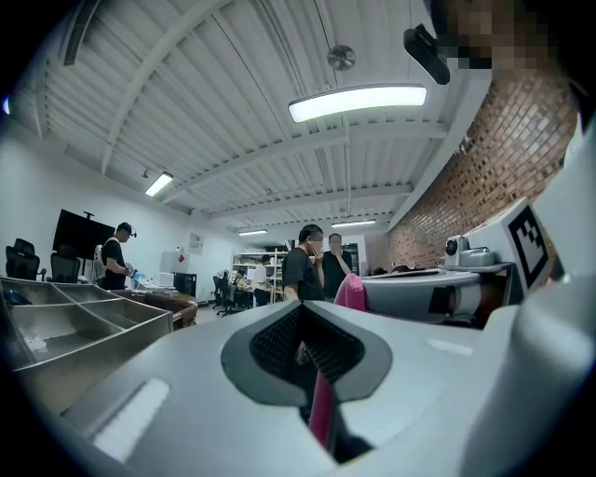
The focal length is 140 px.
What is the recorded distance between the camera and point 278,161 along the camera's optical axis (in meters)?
2.08

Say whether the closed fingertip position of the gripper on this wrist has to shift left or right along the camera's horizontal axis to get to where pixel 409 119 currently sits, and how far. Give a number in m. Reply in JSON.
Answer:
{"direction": "right", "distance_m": 1.357}

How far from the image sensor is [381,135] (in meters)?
1.40

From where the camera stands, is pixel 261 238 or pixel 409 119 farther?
pixel 261 238

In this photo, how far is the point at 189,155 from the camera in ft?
5.83

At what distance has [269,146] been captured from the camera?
1839 mm

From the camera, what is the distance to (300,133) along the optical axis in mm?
1672

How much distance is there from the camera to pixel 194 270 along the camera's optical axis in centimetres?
315.5

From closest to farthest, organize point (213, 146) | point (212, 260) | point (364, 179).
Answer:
point (213, 146) → point (364, 179) → point (212, 260)

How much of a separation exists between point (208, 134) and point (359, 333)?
7.789ft

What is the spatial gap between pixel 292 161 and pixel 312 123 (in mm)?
677

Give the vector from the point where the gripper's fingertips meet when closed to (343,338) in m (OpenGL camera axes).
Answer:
(0.016, -0.010, 0.044)

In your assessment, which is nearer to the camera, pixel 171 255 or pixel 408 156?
pixel 408 156

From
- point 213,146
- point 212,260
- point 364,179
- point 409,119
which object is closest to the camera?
point 409,119

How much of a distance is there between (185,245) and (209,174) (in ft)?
7.20

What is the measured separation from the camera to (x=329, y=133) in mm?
1561

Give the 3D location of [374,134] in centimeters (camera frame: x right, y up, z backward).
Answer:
(88.9, 111.1, -140.1)

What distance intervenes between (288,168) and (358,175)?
126.0 cm

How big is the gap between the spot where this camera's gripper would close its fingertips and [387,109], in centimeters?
203.8

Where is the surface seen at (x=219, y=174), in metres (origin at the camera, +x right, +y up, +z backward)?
(-1.376, 0.880, -2.099)

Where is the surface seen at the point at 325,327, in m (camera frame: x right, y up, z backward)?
(0.016, -0.065, -0.079)

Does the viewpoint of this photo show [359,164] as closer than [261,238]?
Yes

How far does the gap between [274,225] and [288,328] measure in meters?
4.30

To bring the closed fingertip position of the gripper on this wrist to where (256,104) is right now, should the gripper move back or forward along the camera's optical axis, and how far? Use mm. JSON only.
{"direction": "forward", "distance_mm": 1156}

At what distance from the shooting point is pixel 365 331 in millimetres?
62

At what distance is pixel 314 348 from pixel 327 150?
220.8 centimetres

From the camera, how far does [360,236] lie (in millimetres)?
3947
